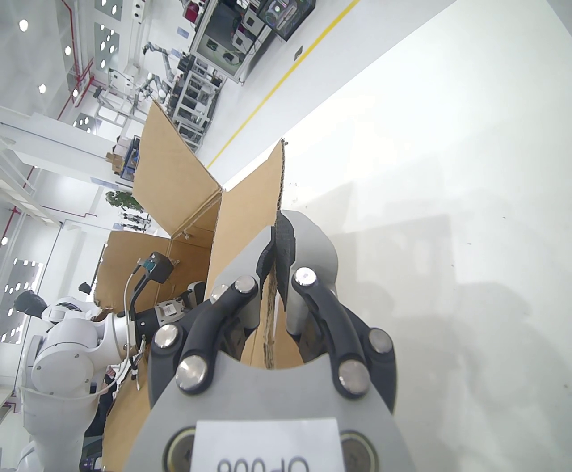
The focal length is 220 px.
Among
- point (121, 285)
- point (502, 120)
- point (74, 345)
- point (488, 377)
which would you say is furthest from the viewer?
point (121, 285)

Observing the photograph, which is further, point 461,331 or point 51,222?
point 51,222

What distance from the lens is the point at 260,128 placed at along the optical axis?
2280mm

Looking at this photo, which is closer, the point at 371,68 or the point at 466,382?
the point at 466,382

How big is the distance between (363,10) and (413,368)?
2.06m

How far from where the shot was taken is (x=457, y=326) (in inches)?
6.48

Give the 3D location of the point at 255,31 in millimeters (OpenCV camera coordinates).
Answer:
(-286, -2504, 2608)

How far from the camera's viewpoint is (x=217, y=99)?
4.62 metres

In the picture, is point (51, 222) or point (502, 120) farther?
point (51, 222)

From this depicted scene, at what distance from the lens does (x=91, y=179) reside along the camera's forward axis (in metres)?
4.79

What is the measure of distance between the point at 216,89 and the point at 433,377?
5.64 meters

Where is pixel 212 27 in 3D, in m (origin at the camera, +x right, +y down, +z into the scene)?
(-0.894, -2.728, 2.762)

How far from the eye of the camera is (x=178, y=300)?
414mm

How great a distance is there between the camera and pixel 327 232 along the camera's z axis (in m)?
0.31

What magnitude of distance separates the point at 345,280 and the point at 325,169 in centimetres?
18.0

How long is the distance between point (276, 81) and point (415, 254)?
2.62 m

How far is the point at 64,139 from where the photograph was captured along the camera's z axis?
173.90 inches

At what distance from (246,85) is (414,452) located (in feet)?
12.37

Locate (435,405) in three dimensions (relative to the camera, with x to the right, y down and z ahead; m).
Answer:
(0.130, 0.146, 0.160)

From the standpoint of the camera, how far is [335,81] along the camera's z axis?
142.9 cm

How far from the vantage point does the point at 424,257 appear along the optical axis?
0.20 metres

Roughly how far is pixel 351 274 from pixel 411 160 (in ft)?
0.48

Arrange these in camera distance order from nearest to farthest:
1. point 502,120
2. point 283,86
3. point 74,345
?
point 502,120
point 74,345
point 283,86
